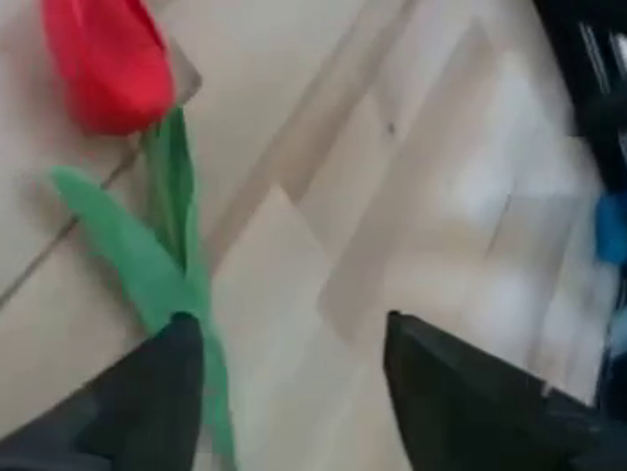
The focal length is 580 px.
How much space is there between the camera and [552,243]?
0.407 meters

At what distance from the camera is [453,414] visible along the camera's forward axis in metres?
0.082

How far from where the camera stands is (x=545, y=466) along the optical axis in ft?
0.206

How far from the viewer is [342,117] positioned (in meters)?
0.242

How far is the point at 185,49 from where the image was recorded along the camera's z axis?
182 millimetres

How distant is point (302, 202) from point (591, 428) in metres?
0.160

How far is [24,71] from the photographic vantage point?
14.1 cm

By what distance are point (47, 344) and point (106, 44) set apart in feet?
0.258

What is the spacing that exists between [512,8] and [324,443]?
302 millimetres

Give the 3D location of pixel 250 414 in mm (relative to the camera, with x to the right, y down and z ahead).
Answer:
(-21, 59, 192)

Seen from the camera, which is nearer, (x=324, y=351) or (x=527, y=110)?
(x=324, y=351)

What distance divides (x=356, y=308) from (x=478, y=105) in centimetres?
16.0

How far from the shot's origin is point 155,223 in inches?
6.66

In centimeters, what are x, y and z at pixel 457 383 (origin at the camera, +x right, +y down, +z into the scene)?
(1.9, 2.0, 8.0)

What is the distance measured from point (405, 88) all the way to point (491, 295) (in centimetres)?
12.7

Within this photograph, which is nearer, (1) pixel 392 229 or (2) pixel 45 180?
(2) pixel 45 180

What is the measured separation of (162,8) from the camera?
6.92 inches

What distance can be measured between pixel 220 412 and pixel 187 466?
95mm

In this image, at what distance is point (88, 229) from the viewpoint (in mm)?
151

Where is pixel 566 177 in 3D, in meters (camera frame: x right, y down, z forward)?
(0.178, -0.042, 0.436)

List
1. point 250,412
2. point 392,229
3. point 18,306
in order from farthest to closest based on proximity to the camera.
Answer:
point 392,229 → point 250,412 → point 18,306

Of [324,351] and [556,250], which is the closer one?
[324,351]

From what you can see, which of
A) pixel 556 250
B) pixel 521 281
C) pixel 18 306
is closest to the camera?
pixel 18 306
